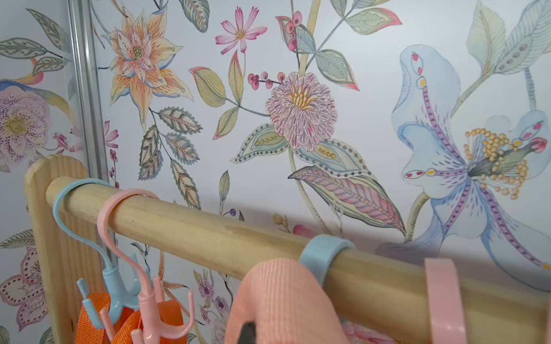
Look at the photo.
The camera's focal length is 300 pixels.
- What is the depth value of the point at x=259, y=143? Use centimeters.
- 43.2 centimeters
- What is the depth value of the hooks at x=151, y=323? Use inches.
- 8.2 inches
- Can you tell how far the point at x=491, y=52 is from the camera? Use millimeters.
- 286 millimeters
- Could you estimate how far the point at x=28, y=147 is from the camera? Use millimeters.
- 528 millimeters
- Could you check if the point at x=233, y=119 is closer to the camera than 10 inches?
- no
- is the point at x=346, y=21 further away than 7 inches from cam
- yes
